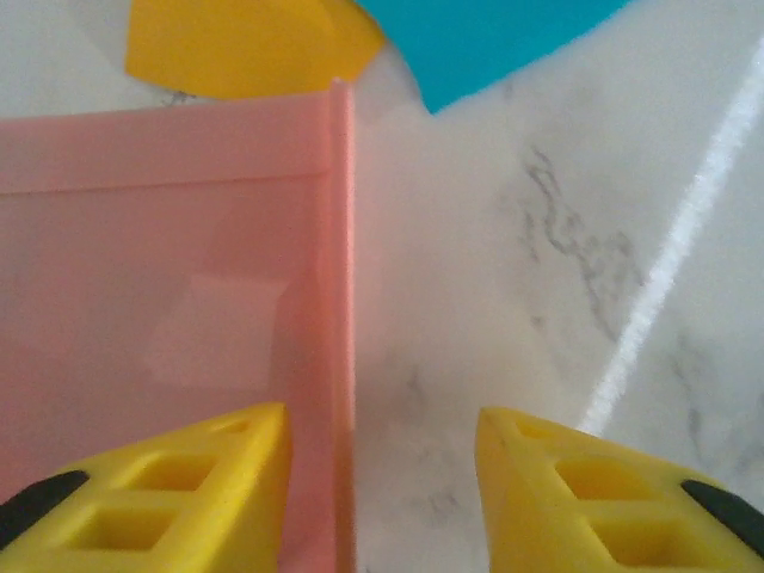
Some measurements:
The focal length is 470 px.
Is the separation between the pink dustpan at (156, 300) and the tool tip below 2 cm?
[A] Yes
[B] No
B
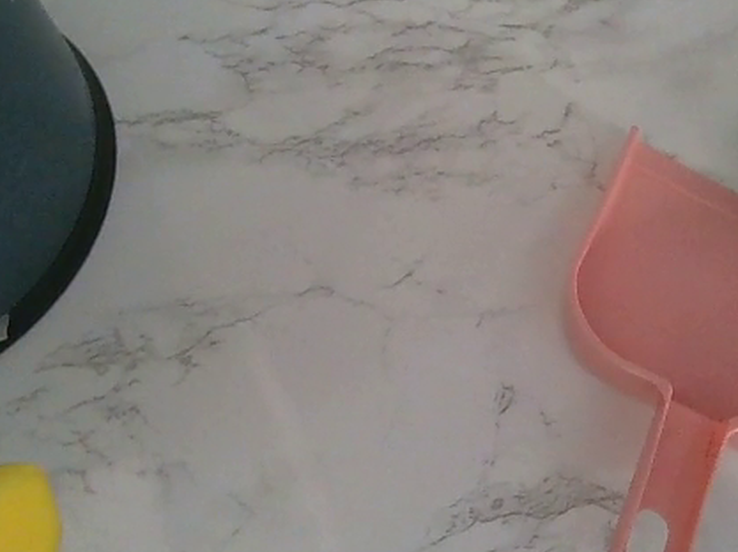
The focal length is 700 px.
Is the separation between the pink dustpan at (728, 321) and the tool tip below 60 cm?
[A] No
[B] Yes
B
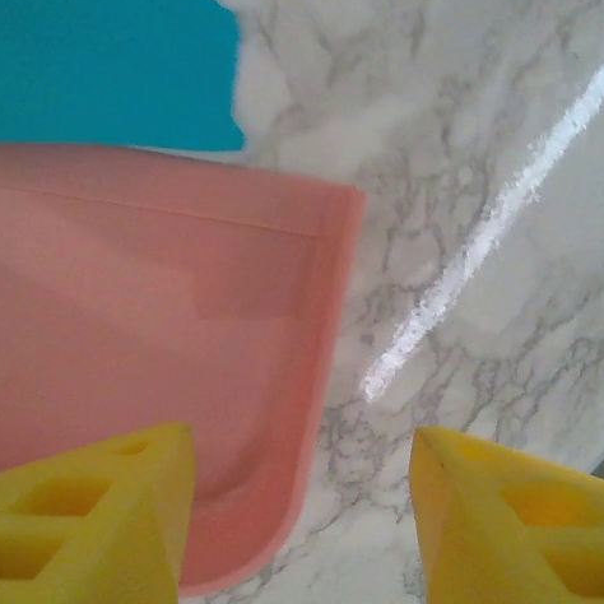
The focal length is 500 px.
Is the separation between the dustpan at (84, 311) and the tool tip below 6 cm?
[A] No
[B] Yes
A
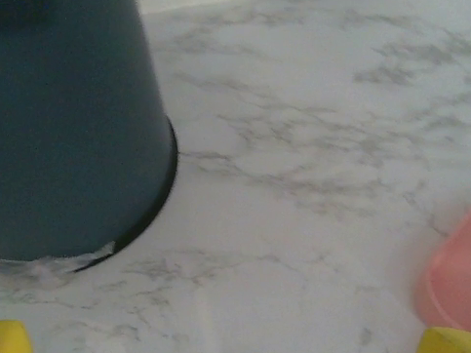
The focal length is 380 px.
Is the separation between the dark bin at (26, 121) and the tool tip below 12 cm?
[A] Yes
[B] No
B
